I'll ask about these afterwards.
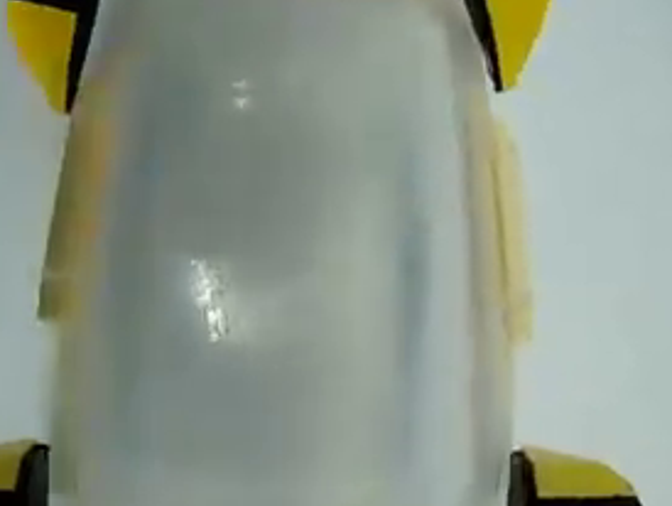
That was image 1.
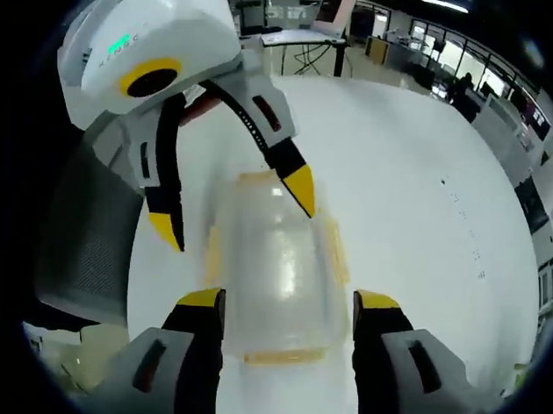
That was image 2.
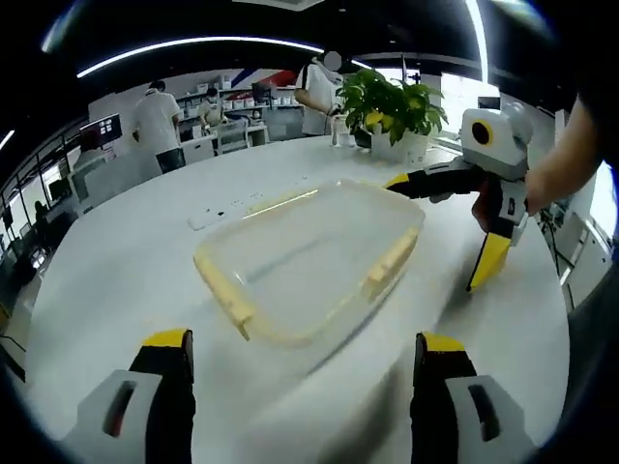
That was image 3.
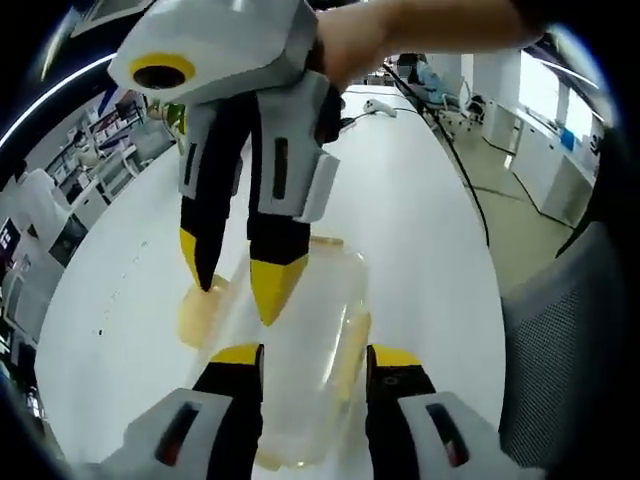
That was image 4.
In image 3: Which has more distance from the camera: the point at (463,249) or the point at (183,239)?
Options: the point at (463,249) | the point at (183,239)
the point at (183,239)
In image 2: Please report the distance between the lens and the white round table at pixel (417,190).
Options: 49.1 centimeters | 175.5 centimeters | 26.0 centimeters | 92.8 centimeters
26.0 centimeters
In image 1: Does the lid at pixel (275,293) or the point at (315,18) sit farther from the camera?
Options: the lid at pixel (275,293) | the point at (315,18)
the point at (315,18)
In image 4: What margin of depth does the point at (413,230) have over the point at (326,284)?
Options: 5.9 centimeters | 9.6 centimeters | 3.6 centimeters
3.6 centimeters
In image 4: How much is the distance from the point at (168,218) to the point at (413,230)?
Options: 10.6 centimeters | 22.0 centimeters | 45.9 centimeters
45.9 centimeters
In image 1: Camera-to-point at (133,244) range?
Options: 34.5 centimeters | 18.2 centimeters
18.2 centimeters
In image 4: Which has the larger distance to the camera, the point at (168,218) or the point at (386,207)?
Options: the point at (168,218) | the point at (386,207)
the point at (168,218)
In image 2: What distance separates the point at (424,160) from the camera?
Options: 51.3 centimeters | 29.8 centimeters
29.8 centimeters
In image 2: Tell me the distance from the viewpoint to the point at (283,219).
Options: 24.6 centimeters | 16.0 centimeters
24.6 centimeters
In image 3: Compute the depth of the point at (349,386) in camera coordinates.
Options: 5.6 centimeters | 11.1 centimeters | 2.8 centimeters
11.1 centimeters
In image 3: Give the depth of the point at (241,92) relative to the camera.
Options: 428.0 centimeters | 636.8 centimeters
428.0 centimeters
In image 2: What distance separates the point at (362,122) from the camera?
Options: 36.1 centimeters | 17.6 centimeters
36.1 centimeters
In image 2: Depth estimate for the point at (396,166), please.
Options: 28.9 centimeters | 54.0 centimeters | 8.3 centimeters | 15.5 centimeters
28.9 centimeters
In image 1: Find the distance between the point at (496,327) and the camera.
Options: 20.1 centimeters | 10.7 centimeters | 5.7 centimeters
20.1 centimeters
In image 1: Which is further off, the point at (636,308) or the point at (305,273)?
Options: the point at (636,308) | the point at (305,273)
the point at (636,308)
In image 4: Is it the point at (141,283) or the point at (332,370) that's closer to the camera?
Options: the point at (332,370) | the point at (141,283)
the point at (332,370)
